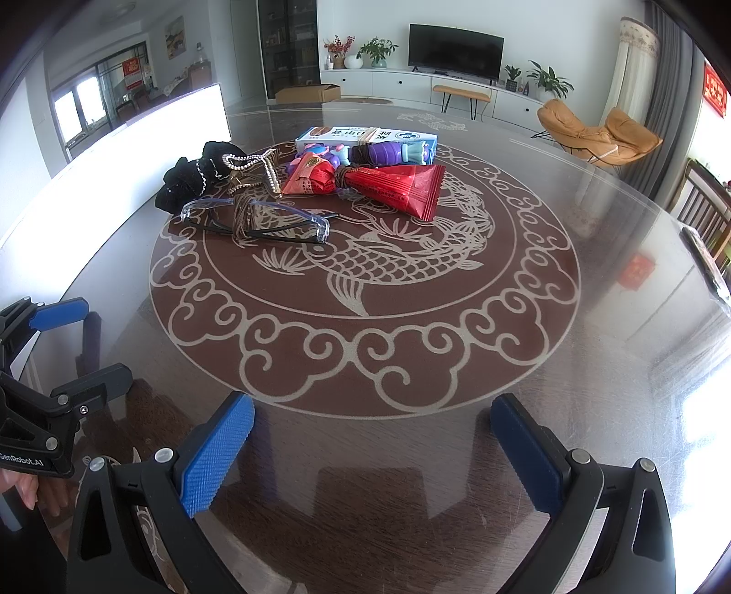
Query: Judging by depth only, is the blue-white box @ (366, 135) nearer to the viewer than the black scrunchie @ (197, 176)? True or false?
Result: False
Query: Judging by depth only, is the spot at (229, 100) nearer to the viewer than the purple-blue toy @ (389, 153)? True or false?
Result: False
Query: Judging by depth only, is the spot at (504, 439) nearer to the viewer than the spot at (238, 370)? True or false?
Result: True
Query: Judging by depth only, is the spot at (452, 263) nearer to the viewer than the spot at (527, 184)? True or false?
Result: True
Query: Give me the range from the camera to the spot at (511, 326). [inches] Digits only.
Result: 5.5
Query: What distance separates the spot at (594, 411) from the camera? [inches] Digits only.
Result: 4.2
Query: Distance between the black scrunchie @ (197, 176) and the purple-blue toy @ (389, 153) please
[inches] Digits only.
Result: 6.9
